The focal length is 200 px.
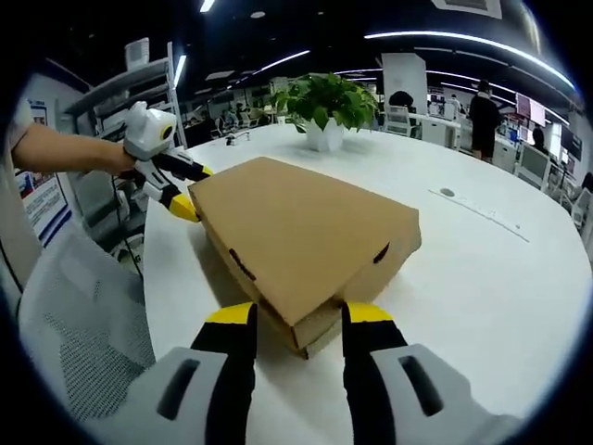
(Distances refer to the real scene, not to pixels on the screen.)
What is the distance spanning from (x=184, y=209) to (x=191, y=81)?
679.4cm

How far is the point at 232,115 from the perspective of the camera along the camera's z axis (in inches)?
218.94

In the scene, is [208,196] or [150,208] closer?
[208,196]

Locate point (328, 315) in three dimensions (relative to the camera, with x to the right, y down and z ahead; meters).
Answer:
(0.019, 0.057, 0.105)

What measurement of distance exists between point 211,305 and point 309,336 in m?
0.153

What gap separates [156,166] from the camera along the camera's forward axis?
22.6cm

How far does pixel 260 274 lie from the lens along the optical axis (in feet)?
0.384

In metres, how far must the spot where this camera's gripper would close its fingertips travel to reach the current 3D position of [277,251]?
0.042

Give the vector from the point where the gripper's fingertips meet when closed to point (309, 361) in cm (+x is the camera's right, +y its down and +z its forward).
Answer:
(-0.1, 7.3, 1.5)

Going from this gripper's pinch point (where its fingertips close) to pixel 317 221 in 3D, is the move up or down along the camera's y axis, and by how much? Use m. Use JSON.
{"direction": "up", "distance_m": 0.054}

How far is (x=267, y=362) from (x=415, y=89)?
5950 mm

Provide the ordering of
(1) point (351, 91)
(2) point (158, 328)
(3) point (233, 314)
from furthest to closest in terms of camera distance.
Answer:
(1) point (351, 91) → (2) point (158, 328) → (3) point (233, 314)

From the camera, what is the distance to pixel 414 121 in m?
2.551

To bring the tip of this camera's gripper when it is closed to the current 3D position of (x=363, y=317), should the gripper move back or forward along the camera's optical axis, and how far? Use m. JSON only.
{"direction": "back", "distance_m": 0.039}

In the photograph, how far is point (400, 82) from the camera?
3.755 m

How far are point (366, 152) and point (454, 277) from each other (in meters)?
0.554

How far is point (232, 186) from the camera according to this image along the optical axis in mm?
241

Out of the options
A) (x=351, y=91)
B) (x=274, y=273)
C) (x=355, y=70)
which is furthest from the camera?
(x=355, y=70)

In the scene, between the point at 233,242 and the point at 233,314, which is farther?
the point at 233,242

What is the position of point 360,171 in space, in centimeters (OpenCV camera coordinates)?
(16.9, -12.9, 48.9)

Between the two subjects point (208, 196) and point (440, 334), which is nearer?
point (440, 334)

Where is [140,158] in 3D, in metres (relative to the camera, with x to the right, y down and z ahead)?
(-0.226, -0.087, 0.204)

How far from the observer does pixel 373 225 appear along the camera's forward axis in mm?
142

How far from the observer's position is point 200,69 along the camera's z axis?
3802mm

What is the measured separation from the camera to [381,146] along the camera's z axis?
70.4 centimetres

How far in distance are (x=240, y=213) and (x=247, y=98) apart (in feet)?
22.700

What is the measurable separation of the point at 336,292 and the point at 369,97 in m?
0.696
